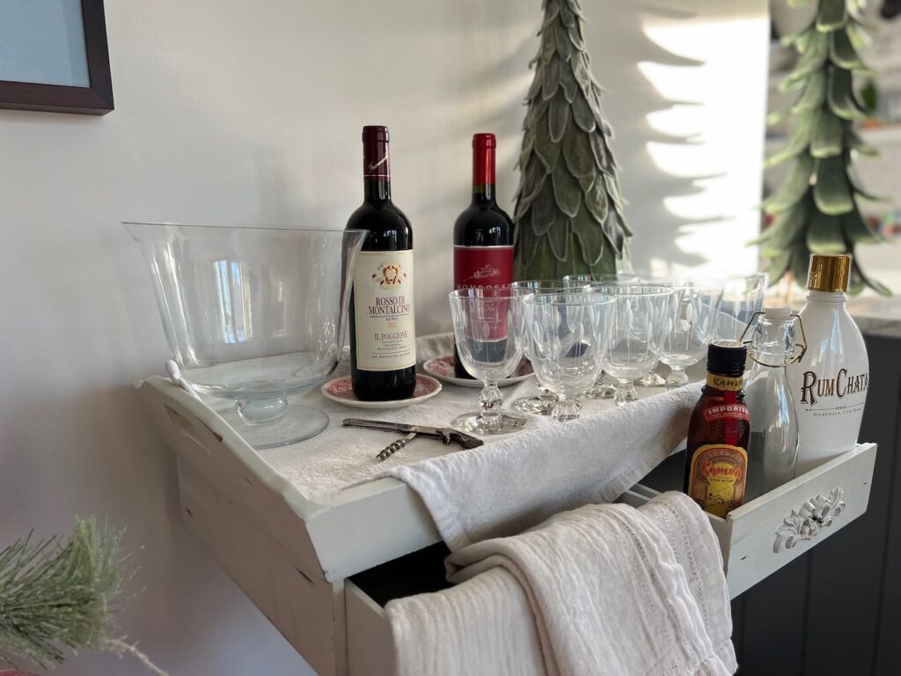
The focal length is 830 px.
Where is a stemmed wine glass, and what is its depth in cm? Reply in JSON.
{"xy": [488, 351], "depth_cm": 83.6}
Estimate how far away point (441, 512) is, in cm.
68.1
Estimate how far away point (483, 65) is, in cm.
116.8
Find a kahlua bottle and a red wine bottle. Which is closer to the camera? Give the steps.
Kahlua bottle: pixel (719, 434), depth ≈ 77.6 cm
Red wine bottle: pixel (382, 283), depth ≈ 85.7 cm
Comparison: 77.6 < 85.7
Closer: kahlua bottle
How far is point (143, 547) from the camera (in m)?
0.948
